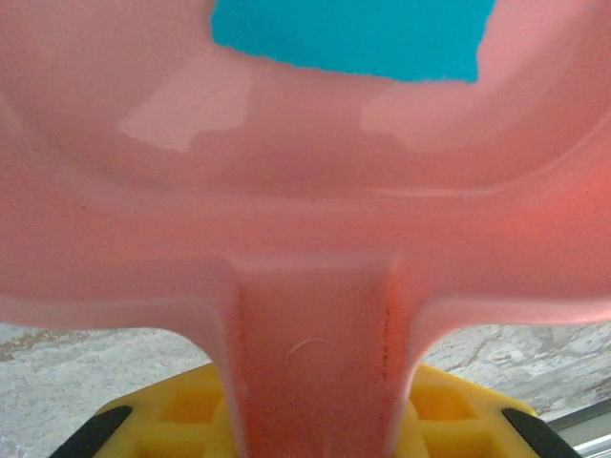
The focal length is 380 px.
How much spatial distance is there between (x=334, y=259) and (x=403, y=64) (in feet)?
0.14

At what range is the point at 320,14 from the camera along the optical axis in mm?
67

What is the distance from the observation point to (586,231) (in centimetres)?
6.0

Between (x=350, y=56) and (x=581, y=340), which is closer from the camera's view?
(x=350, y=56)

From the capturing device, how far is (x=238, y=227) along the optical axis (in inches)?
2.39

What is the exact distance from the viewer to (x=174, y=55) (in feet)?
0.23

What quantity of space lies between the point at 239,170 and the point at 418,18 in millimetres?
44

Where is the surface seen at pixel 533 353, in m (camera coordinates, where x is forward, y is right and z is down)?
(0.146, 0.088, 0.049)

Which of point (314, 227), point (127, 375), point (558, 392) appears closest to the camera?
point (314, 227)

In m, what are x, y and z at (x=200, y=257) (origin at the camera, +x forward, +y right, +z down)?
(0.054, -0.016, 0.004)

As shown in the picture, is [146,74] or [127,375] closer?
[146,74]

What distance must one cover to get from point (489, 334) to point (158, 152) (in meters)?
0.13

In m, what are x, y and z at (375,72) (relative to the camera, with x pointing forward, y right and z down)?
(0.071, 0.012, -0.030)

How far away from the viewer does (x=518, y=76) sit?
0.07m

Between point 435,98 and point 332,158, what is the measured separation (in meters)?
0.02

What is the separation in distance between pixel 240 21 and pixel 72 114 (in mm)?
36

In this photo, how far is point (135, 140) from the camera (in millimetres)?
73

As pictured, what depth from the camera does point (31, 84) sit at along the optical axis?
0.222 ft

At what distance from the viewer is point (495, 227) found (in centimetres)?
6.2

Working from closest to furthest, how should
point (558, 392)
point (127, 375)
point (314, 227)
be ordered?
1. point (314, 227)
2. point (127, 375)
3. point (558, 392)

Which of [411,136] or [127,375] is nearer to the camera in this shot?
[411,136]

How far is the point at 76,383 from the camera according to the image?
142 mm

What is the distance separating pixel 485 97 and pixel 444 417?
6.3cm
